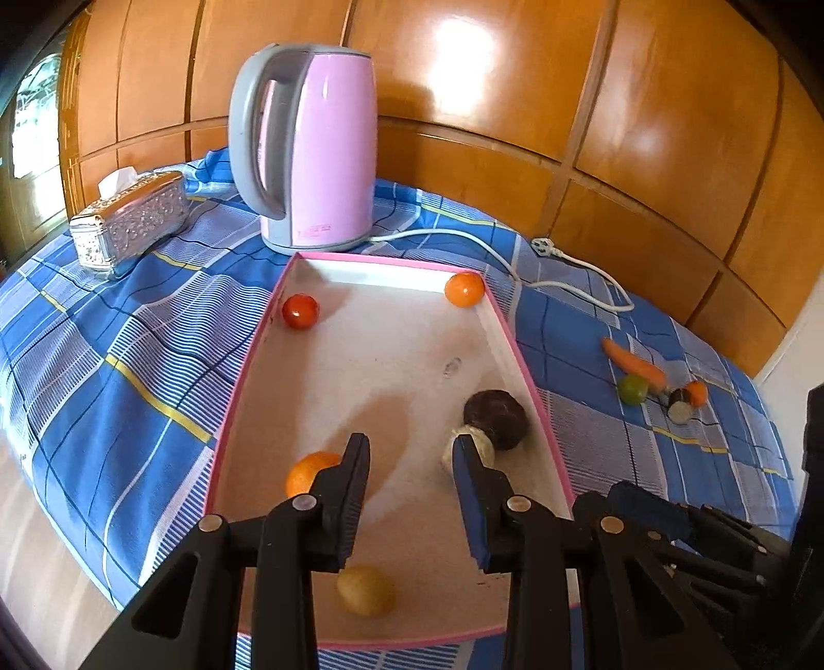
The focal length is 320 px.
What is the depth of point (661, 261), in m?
0.42
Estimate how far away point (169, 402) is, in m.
0.17
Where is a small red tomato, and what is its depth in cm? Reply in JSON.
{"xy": [302, 310], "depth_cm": 23.7}
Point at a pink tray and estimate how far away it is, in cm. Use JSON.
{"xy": [370, 370], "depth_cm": 23.1}
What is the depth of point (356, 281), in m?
0.30
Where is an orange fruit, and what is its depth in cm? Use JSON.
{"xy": [302, 475], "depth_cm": 13.4}
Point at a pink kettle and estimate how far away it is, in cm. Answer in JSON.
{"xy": [304, 103], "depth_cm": 21.5}
